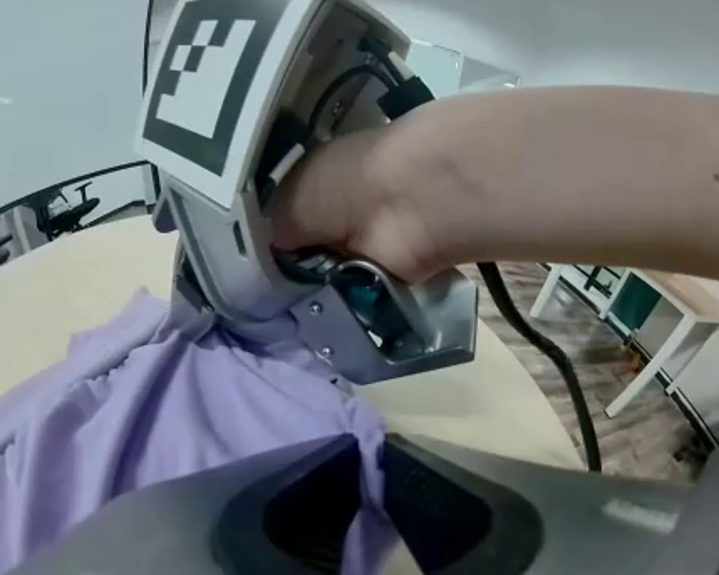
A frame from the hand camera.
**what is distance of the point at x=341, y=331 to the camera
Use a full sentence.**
From the lens, the point at x=341, y=331 is about 11.6 cm away.

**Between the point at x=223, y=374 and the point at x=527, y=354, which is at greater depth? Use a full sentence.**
For the point at x=223, y=374 versus the point at x=527, y=354, the deeper object is the point at x=527, y=354.

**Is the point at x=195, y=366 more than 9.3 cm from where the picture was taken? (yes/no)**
yes

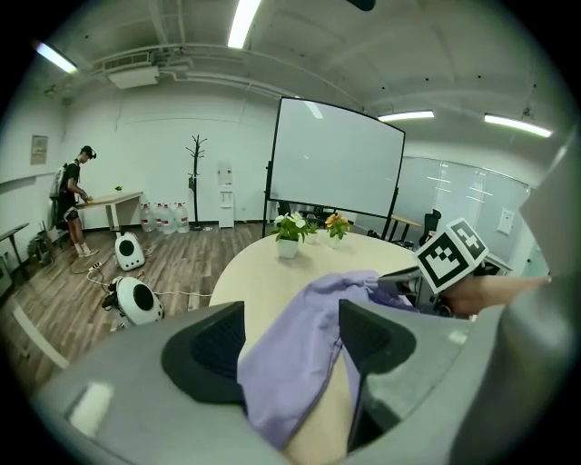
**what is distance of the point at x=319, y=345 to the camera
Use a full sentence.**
From the lens, the point at x=319, y=345 is about 17.5 cm away.

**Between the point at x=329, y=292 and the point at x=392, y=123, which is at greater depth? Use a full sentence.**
For the point at x=329, y=292 versus the point at x=392, y=123, the deeper object is the point at x=392, y=123.

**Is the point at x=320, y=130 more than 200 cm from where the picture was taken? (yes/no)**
no

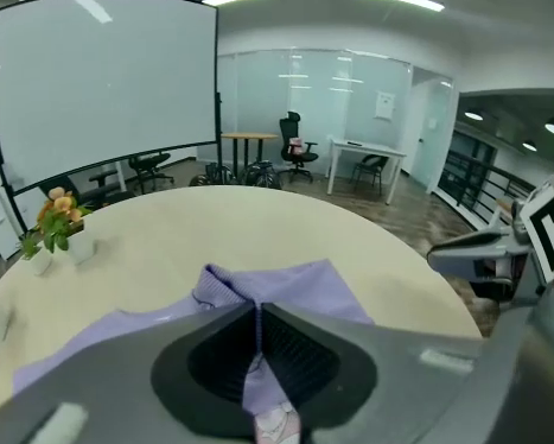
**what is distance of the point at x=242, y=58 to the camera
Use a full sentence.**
From the lens, the point at x=242, y=58 is about 270.2 cm away.

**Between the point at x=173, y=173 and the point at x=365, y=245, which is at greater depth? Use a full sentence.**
For the point at x=173, y=173 versus the point at x=365, y=245, the deeper object is the point at x=173, y=173.

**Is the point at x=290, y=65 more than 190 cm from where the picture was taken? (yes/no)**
yes

